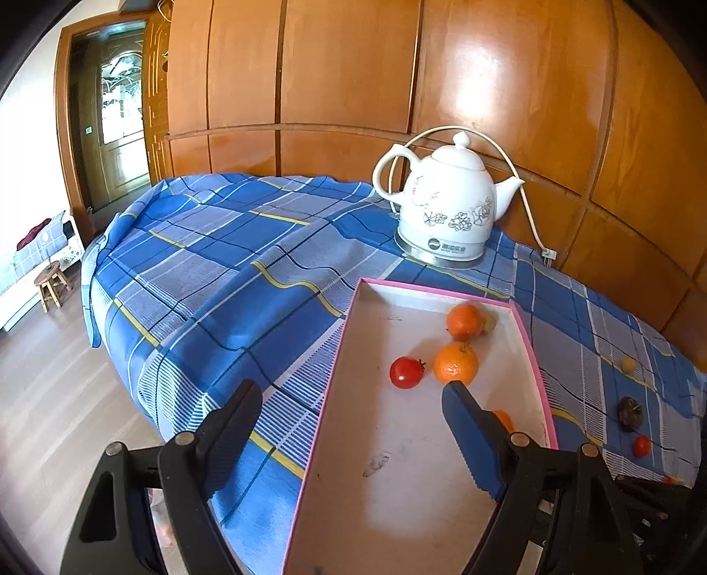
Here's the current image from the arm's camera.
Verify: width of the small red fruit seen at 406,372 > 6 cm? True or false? false
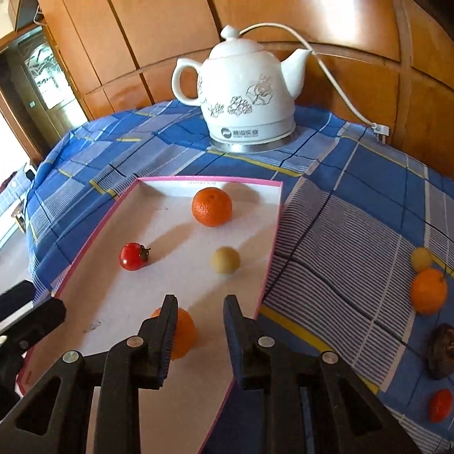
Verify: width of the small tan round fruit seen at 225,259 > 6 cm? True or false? false
